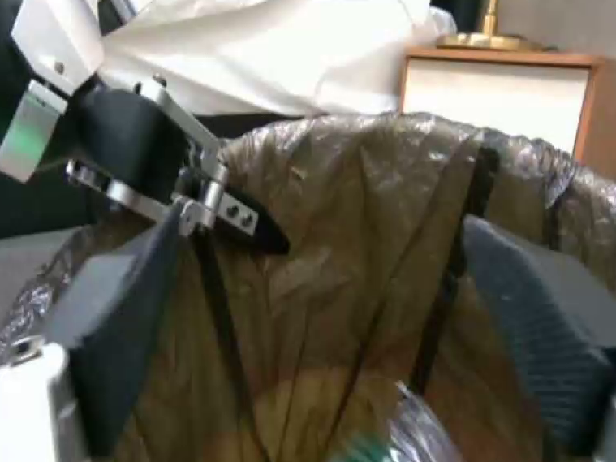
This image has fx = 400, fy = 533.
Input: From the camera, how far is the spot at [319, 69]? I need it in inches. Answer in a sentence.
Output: The depth at the spot at [319, 69] is 31.4 inches.
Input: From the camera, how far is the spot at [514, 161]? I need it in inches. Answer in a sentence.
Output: The depth at the spot at [514, 161] is 7.0 inches.
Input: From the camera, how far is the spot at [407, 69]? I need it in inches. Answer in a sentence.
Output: The depth at the spot at [407, 69] is 36.1 inches.
